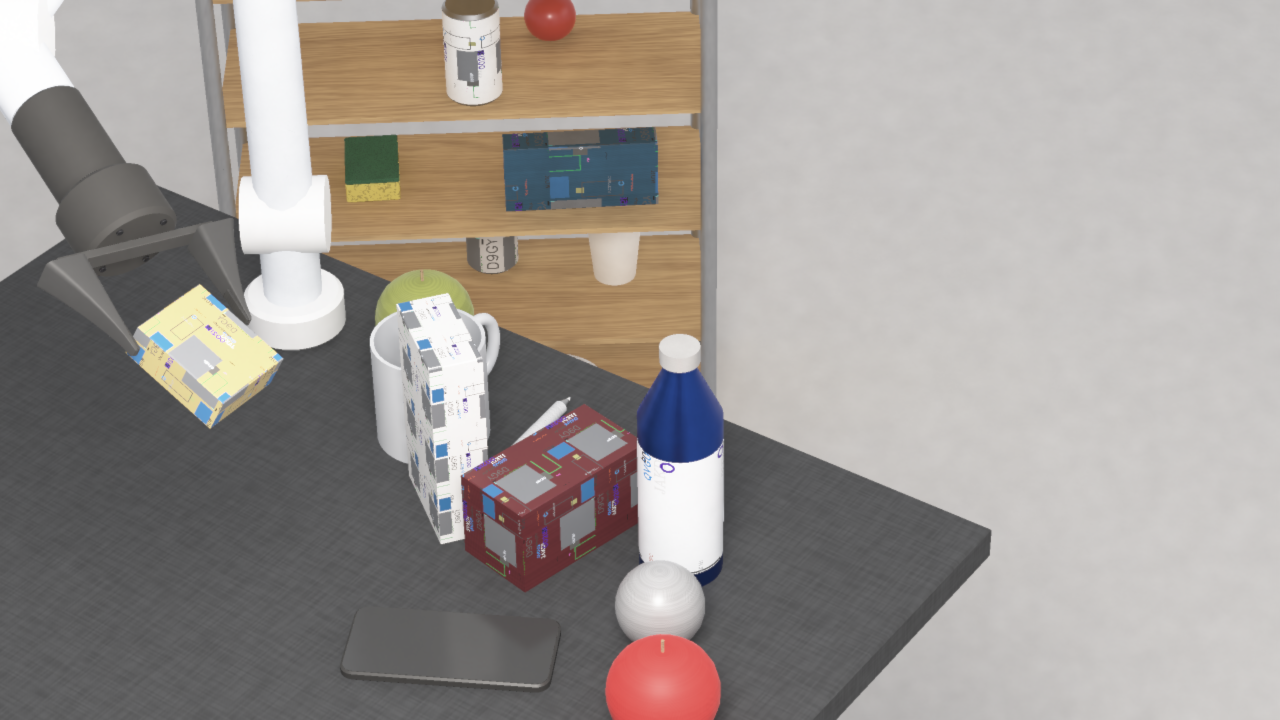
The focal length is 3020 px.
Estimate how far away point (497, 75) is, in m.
3.530
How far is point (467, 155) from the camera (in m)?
3.761
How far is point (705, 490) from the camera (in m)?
2.237
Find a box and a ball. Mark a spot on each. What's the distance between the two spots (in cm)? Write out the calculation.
Box: at (551, 497), depth ≈ 225.9 cm
Ball: at (659, 601), depth ≈ 219.0 cm
Offset in the image plane ≈ 10.8 cm
Depth offset = 225.9 - 219.0 = 6.9 cm
Distance = sqrt(offset in the image plane^2 + depth offset^2) = sqrt(10.8^2 + 6.9^2) = 12.8 cm
